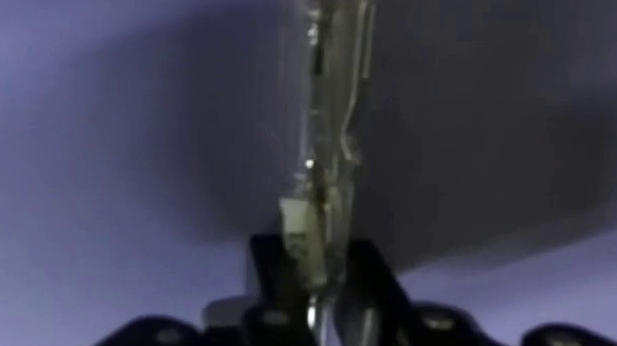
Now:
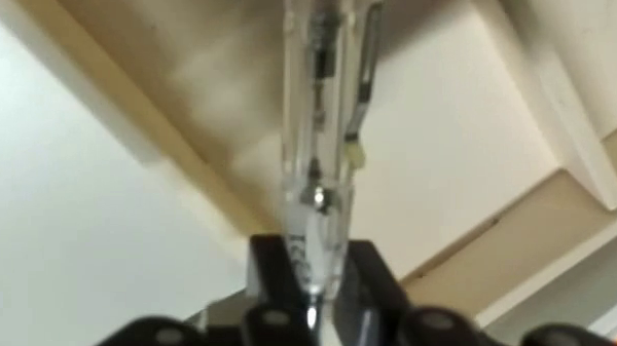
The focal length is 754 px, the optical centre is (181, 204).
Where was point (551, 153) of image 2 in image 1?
out of view
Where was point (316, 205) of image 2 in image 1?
moved
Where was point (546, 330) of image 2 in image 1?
on the gripper
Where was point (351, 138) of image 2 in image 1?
moved
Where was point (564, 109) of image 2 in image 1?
out of view
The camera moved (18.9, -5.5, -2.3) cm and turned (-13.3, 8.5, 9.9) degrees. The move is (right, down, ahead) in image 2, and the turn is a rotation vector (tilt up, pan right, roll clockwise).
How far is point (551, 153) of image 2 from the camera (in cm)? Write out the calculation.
Same point in image 1: out of view, so can't triangulate
Depth ≈ 22.8 cm
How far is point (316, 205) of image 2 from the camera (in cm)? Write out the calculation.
Same point in image 1: it moved, so can't triangulate
Depth ≈ 15.8 cm
